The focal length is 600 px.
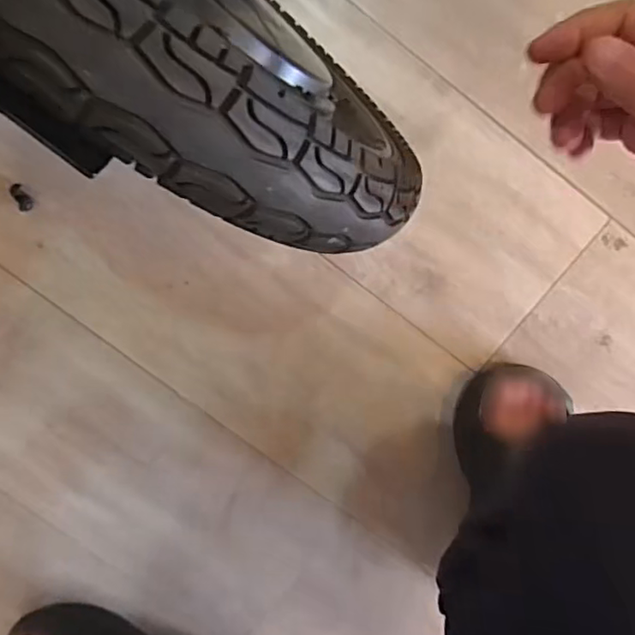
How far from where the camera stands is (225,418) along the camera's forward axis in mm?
631

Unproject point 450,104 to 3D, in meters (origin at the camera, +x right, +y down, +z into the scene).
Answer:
(0.124, -0.201, 0.558)

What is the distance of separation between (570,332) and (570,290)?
0.043 meters

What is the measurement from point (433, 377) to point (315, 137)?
0.434 metres

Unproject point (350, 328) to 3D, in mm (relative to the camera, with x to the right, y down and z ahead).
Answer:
(32, 9, 612)

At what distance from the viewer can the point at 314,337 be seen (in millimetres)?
610

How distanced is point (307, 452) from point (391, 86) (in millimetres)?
376

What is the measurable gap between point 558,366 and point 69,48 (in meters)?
0.565

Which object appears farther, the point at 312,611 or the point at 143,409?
the point at 312,611

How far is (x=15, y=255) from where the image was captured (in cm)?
56.7

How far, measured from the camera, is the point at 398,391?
0.637 metres

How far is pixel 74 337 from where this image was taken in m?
0.600

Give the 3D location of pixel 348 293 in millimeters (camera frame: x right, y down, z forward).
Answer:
(30, -25, 600)

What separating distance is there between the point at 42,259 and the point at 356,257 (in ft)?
1.007

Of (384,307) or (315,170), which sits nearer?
(315,170)

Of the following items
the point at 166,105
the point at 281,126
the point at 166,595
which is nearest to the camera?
the point at 166,105

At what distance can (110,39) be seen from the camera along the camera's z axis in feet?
0.619

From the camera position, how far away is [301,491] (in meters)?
0.659

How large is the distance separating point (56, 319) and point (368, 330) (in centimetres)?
31.1

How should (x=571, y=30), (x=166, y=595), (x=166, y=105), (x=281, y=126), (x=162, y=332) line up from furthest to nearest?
(x=166, y=595) → (x=162, y=332) → (x=571, y=30) → (x=281, y=126) → (x=166, y=105)

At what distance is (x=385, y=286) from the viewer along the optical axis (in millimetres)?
604

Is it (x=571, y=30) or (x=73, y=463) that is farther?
(x=73, y=463)

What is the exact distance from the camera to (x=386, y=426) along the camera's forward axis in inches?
25.41
